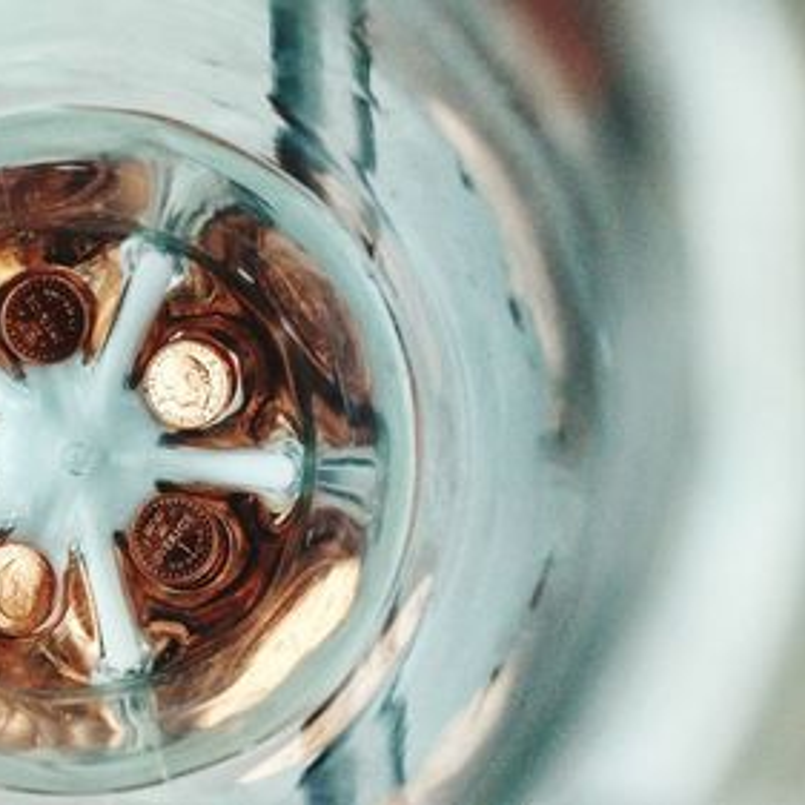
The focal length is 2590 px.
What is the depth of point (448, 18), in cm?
43.1
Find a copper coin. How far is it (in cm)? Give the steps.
Pixel: (44, 316)
Endpoints: (15, 353), (73, 279)
Apparent span = √((73 − 15)² + (353 − 279)²) = 94 px
Physical span ≈ 1.9 cm
Depth = focal length × physical span / apparent span = 2590 × 1.9 / 94 = 52.4 cm
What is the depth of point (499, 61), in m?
0.431
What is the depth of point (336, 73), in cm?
45.3
